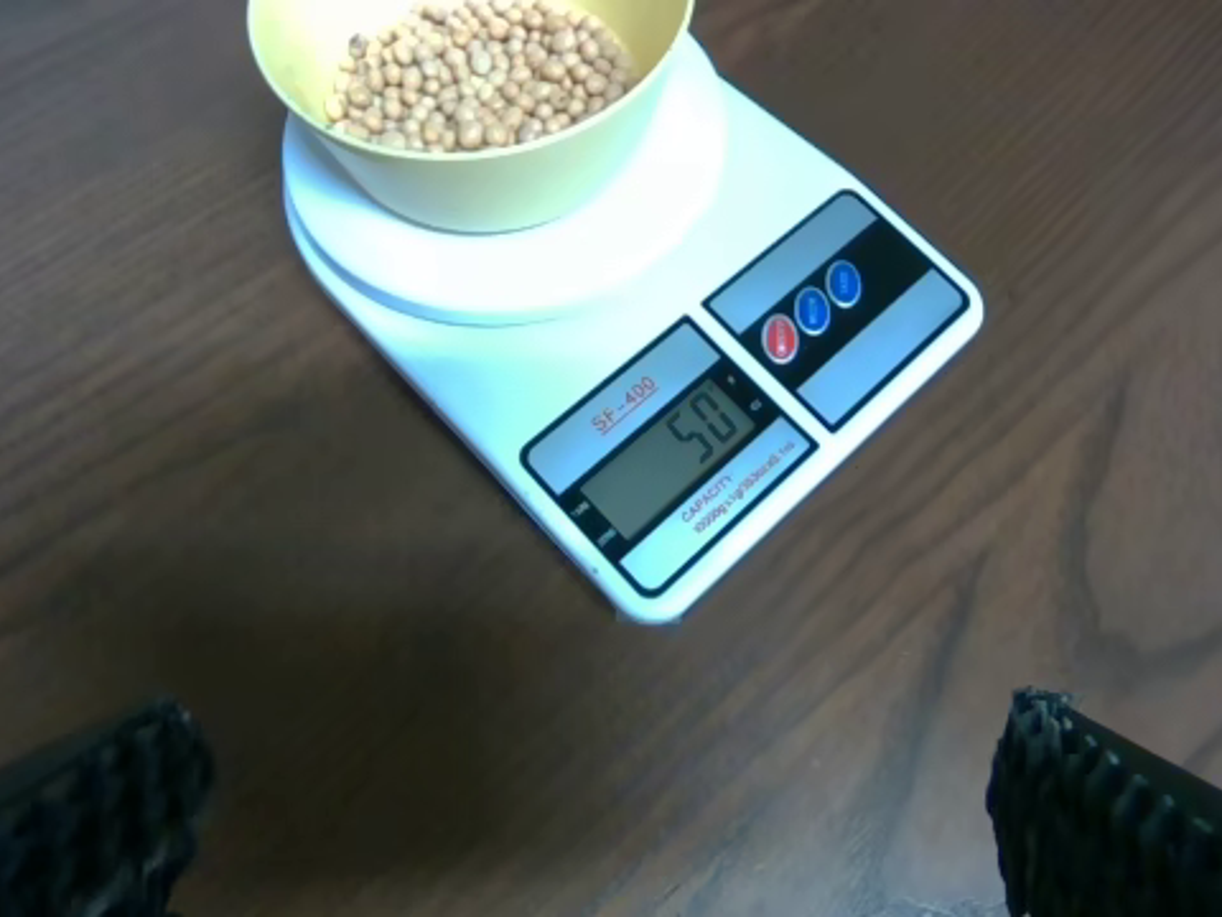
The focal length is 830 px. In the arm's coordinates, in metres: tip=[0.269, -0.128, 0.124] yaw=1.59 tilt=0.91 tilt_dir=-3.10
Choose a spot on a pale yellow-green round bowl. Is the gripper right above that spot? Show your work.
Pale yellow-green round bowl: pixel (490, 189)
Going straight down, the gripper lands at: (615, 814)
Error right in the picture ≈ -0.031 m
Error up in the picture ≈ 0.144 m
Picture right, in the arm's axes = (cos(yaw), sin(yaw)) = (cos(1.59), sin(1.59)) = (-0.019, 1.000)
Picture up, in the arm's axes = (-sin(yaw), cos(yaw)) = (-1.000, -0.019)
Move = error right × picture right + error up × picture up = -0.031 × (-0.019, 1.000) + 0.144 × (-1.000, -0.019) = (-0.143, -0.034) m
Goal = tip + move = (0.269, -0.128) + (-0.143, -0.034) = (0.126, -0.162) m
Distance to move = √((-0.143)² + (-0.034)²) = 0.147 m
Lined up (within 0.02 m)? 0.147 ≥ 0.02, so no
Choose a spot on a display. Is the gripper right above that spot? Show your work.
Display: pixel (706, 424)
Going straight down, the gripper lands at: (615, 814)
Error right in the picture ≈ 0.026 m
Error up in the picture ≈ 0.102 m
Picture right, in the arm's axes = (cos(yaw), sin(yaw)) = (cos(1.59), sin(1.59)) = (-0.019, 1.000)
Picture up, in the arm's axes = (-sin(yaw), cos(yaw)) = (-1.000, -0.019)
Move = error right × picture right + error up × picture up = 0.026 × (-0.019, 1.000) + 0.102 × (-1.000, -0.019) = (-0.102, 0.024) m
Goal = tip + move = (0.269, -0.128) + (-0.102, 0.024) = (0.167, -0.104) m
Distance to move = √((-0.102)² + 0.024²) = 0.105 m
Lined up (within 0.02 m)? 0.105 ≥ 0.02, so no
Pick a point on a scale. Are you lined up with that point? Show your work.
Scale: pixel (660, 347)
Going straight down, the gripper lands at: (615, 814)
Error right in the picture ≈ 0.013 m
Error up in the picture ≈ 0.125 m
Picture right, in the arm's axes = (cos(yaw), sin(yaw)) = (cos(1.59), sin(1.59)) = (-0.019, 1.000)
Picture up, in the arm's axes = (-sin(yaw), cos(yaw)) = (-1.000, -0.019)
Move = error right × picture right + error up × picture up = 0.013 × (-0.019, 1.000) + 0.125 × (-1.000, -0.019) = (-0.125, 0.011) m
Goal = tip + move = (0.269, -0.128) + (-0.125, 0.011) = (0.144, -0.117) m
Distance to move = √((-0.125)² + 0.011²) = 0.125 m
Lined up (within 0.02 m)? 0.125 ≥ 0.02, so no
